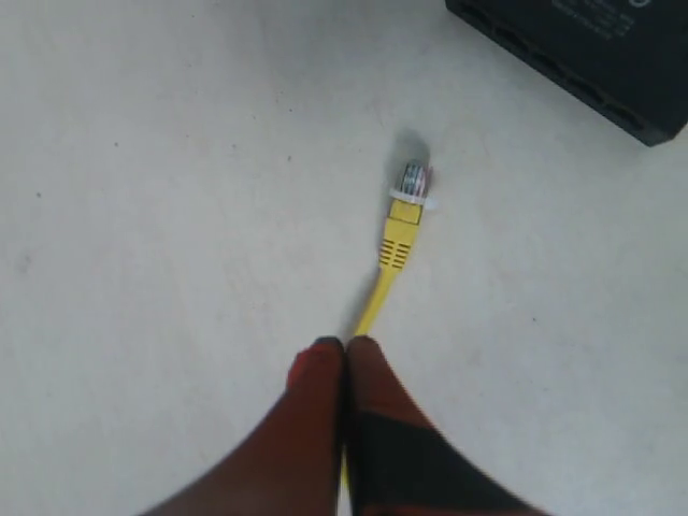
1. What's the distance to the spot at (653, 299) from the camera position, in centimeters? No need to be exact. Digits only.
17
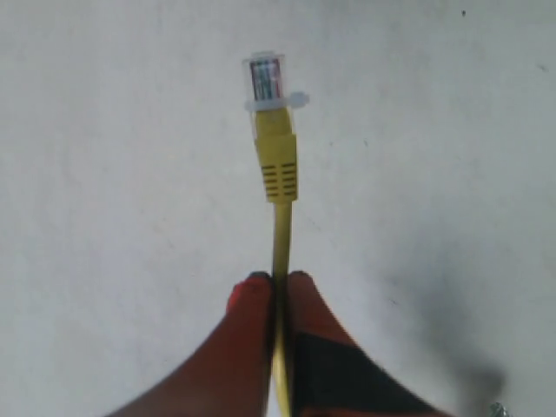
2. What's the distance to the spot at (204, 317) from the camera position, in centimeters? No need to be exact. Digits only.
25
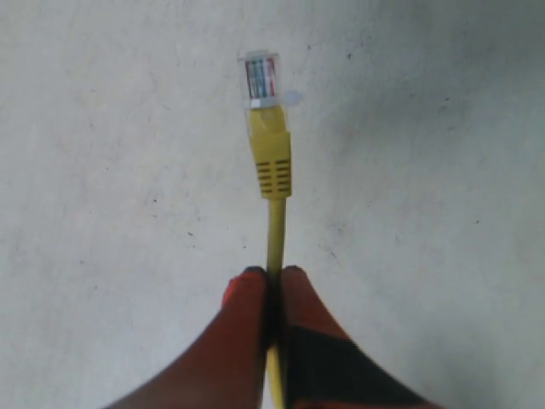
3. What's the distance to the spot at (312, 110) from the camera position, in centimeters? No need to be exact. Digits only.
19
